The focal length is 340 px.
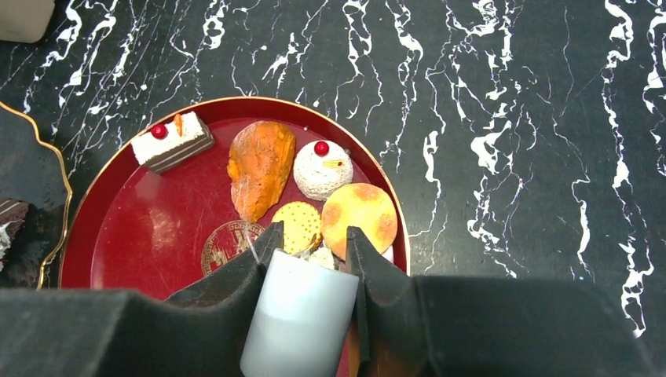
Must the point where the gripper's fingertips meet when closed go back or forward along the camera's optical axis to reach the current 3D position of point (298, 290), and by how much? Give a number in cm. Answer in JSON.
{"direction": "back", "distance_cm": 6.5}

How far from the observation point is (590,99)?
33.8 cm

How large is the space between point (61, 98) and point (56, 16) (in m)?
0.110

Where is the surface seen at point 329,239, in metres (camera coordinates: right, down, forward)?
(-0.003, 0.039, 0.286)

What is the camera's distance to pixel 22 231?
32.2 centimetres

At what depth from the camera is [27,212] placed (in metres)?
0.326

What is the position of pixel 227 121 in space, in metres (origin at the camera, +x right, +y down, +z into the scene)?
(-0.107, -0.071, 0.342)

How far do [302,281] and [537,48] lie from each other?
39.0cm

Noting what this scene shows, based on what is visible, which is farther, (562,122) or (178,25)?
(178,25)

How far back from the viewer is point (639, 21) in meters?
0.357

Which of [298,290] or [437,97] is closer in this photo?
[298,290]

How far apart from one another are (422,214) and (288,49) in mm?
226

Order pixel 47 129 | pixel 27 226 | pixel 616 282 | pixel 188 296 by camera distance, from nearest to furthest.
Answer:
pixel 188 296 < pixel 616 282 < pixel 27 226 < pixel 47 129

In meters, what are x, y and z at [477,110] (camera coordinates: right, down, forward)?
(0.144, -0.082, 0.341)

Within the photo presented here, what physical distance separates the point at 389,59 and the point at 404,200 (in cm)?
15.4

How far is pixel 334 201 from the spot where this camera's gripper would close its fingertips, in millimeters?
142

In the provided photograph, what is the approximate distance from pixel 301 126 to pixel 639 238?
0.327 metres

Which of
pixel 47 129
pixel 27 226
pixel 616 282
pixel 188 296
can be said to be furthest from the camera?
pixel 47 129

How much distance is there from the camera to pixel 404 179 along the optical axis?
32.6 cm

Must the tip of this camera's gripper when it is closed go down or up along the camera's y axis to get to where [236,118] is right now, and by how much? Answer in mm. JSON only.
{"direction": "up", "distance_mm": 92}

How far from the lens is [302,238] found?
30.1 centimetres

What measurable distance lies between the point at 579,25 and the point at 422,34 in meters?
0.167

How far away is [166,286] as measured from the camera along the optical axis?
30.8 cm

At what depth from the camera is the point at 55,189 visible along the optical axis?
1.022ft

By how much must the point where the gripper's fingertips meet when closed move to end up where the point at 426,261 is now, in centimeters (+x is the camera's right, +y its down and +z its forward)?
(9.2, 4.5, 15.7)

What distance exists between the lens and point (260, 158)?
31.1cm

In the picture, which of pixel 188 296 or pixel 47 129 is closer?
pixel 188 296
